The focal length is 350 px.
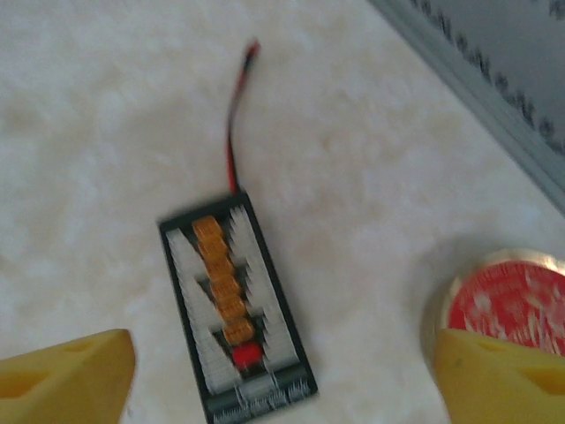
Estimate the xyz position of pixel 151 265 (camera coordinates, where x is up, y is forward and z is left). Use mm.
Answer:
(-36, 253, 96)

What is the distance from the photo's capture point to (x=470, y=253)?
0.787 feet

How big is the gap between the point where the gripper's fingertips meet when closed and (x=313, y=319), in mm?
144

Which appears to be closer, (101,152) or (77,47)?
(101,152)

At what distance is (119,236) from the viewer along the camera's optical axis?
0.26m

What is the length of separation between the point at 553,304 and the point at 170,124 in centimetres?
29.3

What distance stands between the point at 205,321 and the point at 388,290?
123 millimetres

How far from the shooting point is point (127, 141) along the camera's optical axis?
0.29 meters

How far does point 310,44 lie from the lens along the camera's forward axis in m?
0.32

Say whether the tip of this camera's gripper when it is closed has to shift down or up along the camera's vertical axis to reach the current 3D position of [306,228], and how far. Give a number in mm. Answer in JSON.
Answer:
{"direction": "up", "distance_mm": 26}

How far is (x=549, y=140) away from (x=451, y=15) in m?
0.15

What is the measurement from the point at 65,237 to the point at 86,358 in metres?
0.23

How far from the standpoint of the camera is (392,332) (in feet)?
0.74

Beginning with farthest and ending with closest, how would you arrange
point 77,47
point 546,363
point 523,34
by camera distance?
point 77,47
point 523,34
point 546,363

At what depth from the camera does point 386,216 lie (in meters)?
0.25

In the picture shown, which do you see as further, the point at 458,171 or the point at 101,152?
the point at 101,152

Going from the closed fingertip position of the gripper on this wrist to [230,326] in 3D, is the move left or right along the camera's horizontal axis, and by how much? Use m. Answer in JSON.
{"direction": "left", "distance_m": 0.032}

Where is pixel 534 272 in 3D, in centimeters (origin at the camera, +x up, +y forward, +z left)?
(-3.2, 19.3, -14.1)

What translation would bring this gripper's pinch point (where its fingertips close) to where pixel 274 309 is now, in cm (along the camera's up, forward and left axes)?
(-2.3, 12.3, 0.6)

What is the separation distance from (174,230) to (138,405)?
0.374ft

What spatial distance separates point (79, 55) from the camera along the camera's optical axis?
330mm

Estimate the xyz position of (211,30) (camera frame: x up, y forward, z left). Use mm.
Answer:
(177, 330, 68)

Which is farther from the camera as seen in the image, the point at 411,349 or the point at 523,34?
the point at 523,34

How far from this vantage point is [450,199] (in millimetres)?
255

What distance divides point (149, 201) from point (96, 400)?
213 mm

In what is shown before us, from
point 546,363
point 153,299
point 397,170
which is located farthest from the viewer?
point 397,170

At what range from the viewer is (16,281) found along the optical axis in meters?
0.26
